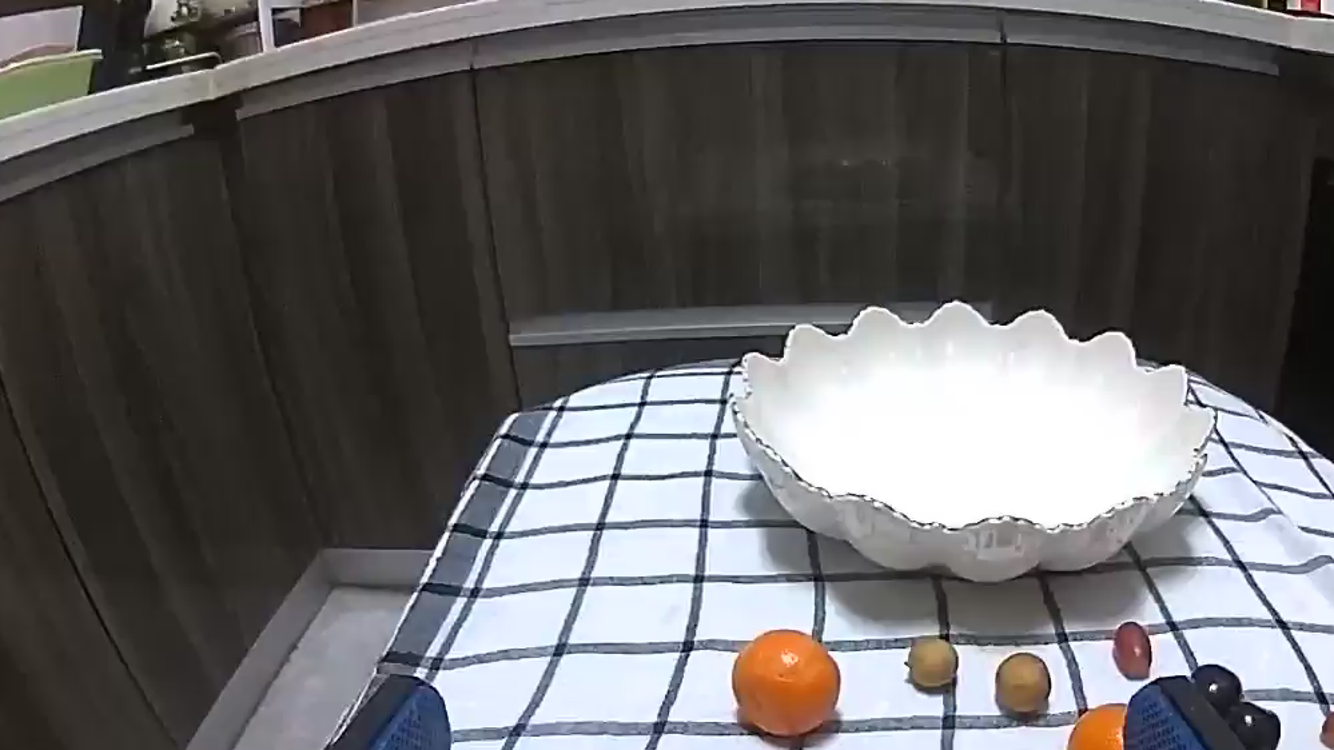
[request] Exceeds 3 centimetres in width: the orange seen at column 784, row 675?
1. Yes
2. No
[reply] 1
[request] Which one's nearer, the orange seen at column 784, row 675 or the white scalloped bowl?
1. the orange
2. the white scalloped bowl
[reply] 1
